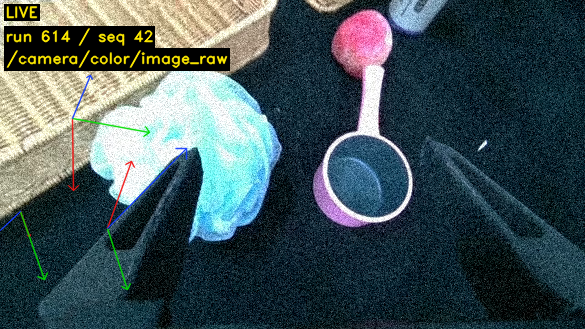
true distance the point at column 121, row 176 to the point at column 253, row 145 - 9.9 cm.
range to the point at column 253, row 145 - 22.4 cm.
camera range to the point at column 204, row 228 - 21.8 cm.
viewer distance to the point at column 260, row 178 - 23.3 cm.
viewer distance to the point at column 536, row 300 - 6.7 cm.
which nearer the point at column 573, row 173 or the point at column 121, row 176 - The point at column 121, row 176.
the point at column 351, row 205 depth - 31.6 cm.
